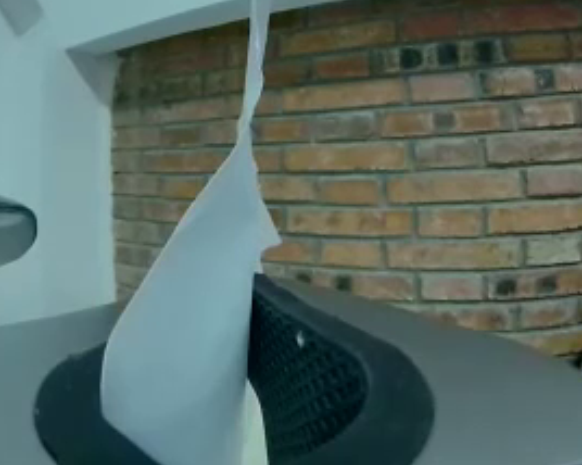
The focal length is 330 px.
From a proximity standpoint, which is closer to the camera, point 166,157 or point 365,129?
point 365,129

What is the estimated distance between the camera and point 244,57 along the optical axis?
605 mm

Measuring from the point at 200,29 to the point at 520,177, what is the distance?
70.8 centimetres

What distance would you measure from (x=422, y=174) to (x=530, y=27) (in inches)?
13.14

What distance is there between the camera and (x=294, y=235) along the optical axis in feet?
2.15

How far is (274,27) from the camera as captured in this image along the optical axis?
572 millimetres

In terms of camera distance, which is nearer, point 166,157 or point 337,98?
point 337,98

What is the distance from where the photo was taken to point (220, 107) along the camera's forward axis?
646 millimetres

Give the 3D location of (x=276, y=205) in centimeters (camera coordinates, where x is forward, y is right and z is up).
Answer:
(65.2, -2.7, 5.2)

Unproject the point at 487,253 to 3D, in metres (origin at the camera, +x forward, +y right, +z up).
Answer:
(0.561, 0.340, -0.051)

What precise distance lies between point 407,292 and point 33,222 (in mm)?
590

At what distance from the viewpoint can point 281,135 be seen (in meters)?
0.62

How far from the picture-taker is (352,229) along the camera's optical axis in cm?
62.0

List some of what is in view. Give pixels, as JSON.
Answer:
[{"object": "paper", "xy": [200, 327]}]

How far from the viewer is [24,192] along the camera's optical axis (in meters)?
0.60

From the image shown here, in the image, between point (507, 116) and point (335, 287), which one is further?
point (335, 287)

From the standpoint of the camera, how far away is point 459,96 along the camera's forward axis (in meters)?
0.52

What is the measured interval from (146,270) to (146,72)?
0.50 meters
